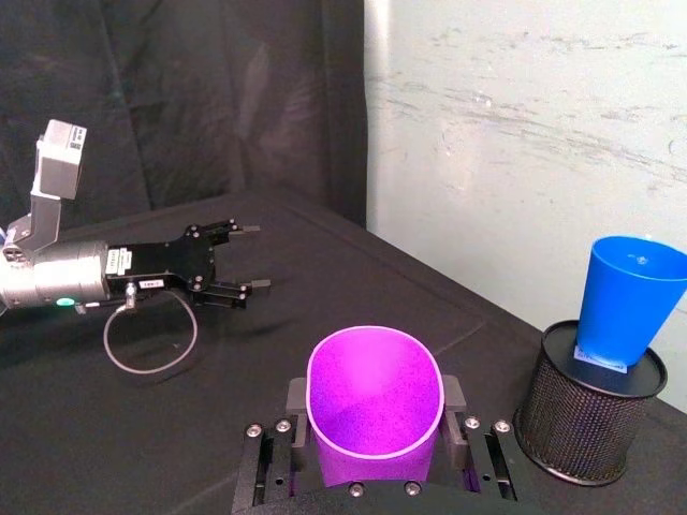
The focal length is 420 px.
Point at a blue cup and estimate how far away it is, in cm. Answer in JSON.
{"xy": [636, 284], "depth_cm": 26.8}
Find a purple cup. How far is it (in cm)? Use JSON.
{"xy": [376, 386], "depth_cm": 17.3}
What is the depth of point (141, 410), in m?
0.392
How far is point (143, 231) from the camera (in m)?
0.722
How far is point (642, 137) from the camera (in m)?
0.575
